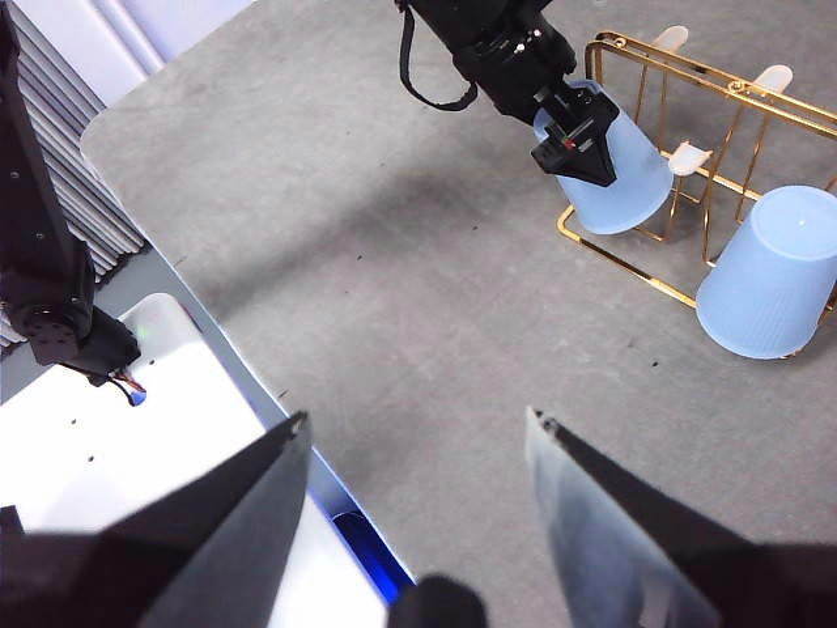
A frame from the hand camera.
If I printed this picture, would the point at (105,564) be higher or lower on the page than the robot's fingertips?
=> Lower
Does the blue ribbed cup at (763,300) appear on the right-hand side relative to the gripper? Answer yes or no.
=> Yes
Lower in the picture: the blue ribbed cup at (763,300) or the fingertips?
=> The fingertips
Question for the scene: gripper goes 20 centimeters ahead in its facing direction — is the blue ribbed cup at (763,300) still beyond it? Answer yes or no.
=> Yes
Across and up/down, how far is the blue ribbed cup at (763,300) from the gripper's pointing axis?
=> 21.3 centimeters right, 5.8 centimeters down
